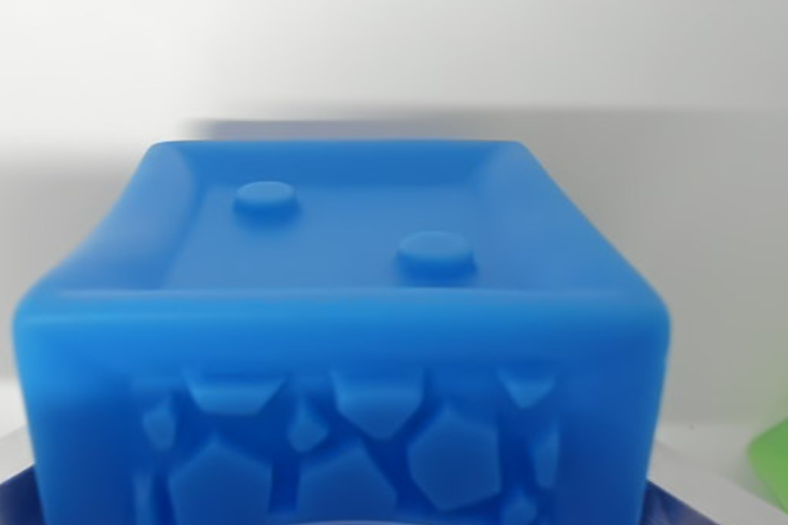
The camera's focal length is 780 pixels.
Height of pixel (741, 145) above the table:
0.0 cm.
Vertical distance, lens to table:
11.6 cm.
